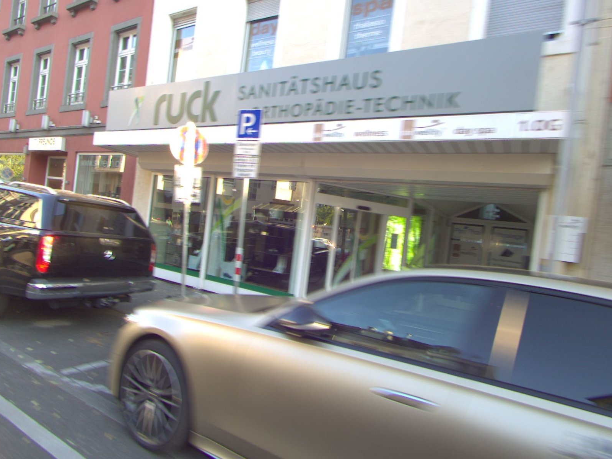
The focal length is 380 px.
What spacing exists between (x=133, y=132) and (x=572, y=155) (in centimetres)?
750

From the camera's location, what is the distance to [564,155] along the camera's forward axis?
12.1 ft

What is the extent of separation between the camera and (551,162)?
4979mm

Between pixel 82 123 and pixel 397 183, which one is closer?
pixel 397 183

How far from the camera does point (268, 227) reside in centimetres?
1449

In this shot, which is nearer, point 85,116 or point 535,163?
point 535,163

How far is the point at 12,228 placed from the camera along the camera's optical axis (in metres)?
4.36

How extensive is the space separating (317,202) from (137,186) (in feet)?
17.4

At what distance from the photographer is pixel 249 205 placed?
13.4 meters

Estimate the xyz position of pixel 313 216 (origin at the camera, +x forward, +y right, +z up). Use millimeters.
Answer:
(7118, 128, 231)

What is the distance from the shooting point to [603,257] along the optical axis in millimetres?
4935

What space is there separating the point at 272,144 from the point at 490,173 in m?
3.14

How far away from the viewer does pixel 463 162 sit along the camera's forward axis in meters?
5.48

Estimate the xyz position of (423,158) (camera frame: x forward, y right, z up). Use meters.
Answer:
(5.75, 1.74, 1.01)

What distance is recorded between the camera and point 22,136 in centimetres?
1291

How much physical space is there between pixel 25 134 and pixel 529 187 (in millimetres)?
15007

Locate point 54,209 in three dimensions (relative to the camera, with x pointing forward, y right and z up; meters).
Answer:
(4.38, -2.99, 0.24)

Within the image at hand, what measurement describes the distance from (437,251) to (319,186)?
5.34 metres

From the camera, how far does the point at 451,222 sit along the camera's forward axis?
1106cm

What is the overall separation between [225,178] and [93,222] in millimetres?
3685

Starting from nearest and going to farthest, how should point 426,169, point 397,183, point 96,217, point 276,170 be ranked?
1. point 96,217
2. point 426,169
3. point 397,183
4. point 276,170

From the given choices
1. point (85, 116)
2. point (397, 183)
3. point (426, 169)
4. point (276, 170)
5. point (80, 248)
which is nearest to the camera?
point (80, 248)

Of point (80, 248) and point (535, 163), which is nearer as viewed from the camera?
point (80, 248)
